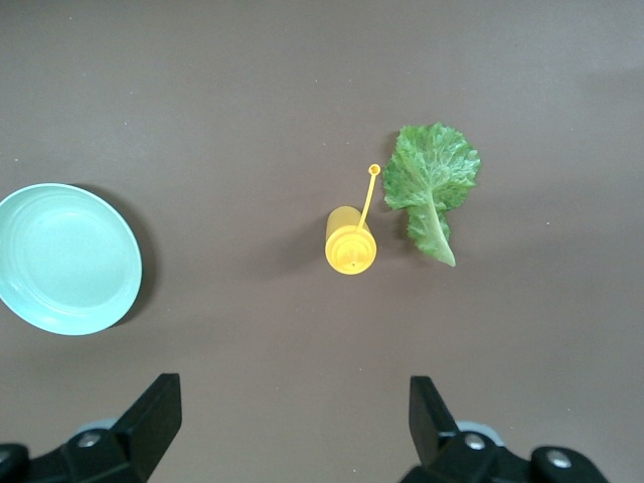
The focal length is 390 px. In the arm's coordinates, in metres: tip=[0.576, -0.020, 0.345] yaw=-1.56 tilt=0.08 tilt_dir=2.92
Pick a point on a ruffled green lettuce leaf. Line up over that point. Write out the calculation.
Ruffled green lettuce leaf: at (433, 185)
Going straight down, the gripper lands at: (317, 238)
Error right in the picture ≈ 0.140 m
Error up in the picture ≈ 0.066 m
Picture right, in the arm's axes = (cos(yaw), sin(yaw)) = (cos(-1.56), sin(-1.56)) = (0.011, -1.000)
Picture up, in the arm's axes = (-sin(yaw), cos(yaw)) = (1.000, 0.011)
Move = error right × picture right + error up × picture up = 0.140 × (0.011, -1.000) + 0.066 × (1.000, 0.011) = (0.068, -0.139) m
Goal = tip + move = (0.576, -0.020) + (0.068, -0.139) = (0.644, -0.159) m
Distance to move = √(0.068² + (-0.139)²) = 0.155 m
Lined up to begin with (within 0.02 m)? 0.155 ≥ 0.02, so no
